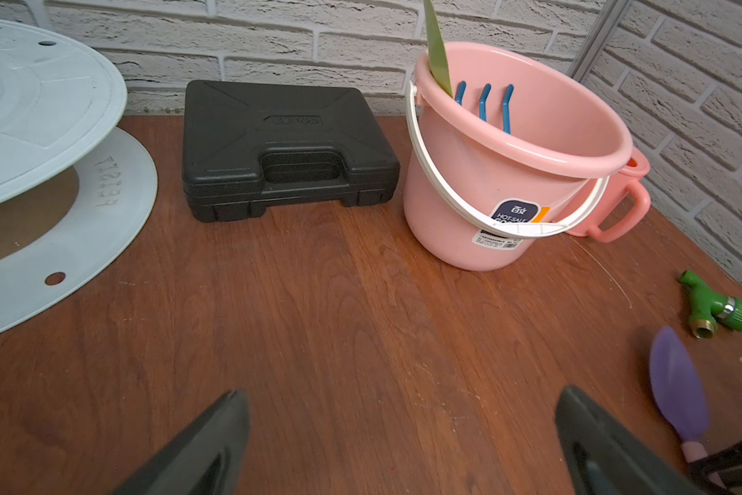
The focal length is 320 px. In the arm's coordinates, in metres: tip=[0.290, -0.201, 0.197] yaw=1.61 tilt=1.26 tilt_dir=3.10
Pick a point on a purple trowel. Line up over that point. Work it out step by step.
Purple trowel: pixel (674, 376)
Where the gripper would land: (335, 489)
Offset right in the image ≈ 0.345 m
Offset up in the image ≈ 0.098 m
Image right, in the arm's axes = (cos(yaw), sin(yaw)) = (cos(1.61), sin(1.61)) = (-0.039, 0.999)
Image up, in the arm's axes = (-sin(yaw), cos(yaw)) = (-0.999, -0.039)
Move = offset right × image right + offset up × image up = 0.345 × (-0.039, 0.999) + 0.098 × (-0.999, -0.039) = (-0.111, 0.341) m
Goal = tip + move = (0.290, -0.201) + (-0.111, 0.341) = (0.179, 0.140) m
Length of the move = √((-0.111)² + 0.341²) = 0.359 m
Lined up before moving (within 0.02 m)? 0.359 ≥ 0.02, so no
